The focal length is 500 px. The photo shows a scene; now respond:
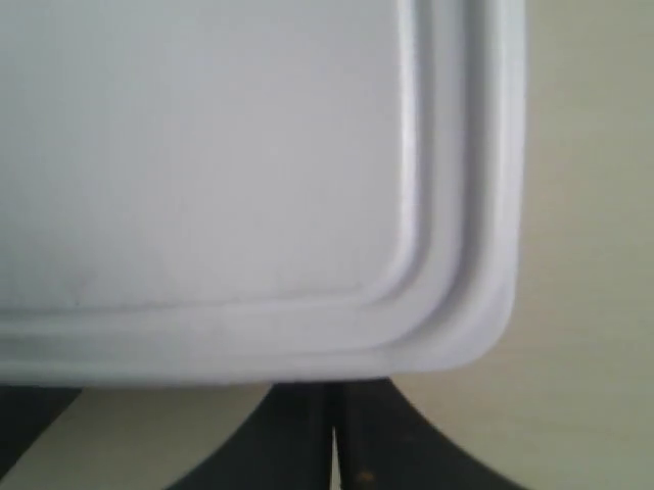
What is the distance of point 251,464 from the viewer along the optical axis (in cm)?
6.6

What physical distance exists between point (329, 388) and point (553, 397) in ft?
0.279

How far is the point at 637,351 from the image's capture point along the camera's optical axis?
139mm

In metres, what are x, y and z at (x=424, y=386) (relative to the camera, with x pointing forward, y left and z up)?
(0.155, -0.030, -0.049)

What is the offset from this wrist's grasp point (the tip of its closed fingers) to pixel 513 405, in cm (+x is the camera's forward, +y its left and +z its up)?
(3.1, -5.4, -2.0)

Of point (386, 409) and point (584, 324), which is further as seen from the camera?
point (584, 324)

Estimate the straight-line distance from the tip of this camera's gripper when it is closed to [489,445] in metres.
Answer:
0.068

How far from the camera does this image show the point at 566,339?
144 mm

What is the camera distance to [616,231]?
0.136 metres

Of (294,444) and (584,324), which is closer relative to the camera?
(294,444)

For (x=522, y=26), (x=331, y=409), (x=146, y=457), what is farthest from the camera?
(x=146, y=457)

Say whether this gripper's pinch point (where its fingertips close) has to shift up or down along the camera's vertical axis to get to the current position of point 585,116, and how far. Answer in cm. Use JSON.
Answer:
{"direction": "up", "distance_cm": 6.2}

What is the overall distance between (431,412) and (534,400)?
0.100 ft

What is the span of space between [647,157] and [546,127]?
0.085 feet

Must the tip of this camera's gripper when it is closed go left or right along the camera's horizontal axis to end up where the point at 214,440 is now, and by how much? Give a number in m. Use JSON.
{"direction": "left", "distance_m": 0.040}

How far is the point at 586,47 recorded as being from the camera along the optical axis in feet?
0.430

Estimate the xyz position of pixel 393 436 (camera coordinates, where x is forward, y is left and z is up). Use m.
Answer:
(0.073, -0.010, -0.030)

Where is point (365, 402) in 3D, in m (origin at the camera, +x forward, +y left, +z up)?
(0.083, -0.007, -0.029)

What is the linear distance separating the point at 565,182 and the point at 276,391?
9.8 centimetres

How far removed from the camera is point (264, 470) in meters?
0.065

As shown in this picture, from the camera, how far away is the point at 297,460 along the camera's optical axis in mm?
67

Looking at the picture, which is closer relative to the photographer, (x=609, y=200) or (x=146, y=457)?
(x=609, y=200)

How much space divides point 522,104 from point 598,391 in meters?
0.083

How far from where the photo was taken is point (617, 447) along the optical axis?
0.144 metres

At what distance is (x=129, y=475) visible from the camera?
7.47 inches

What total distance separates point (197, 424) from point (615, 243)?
144mm

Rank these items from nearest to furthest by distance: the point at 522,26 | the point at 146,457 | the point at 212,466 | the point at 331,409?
the point at 212,466 < the point at 331,409 < the point at 522,26 < the point at 146,457
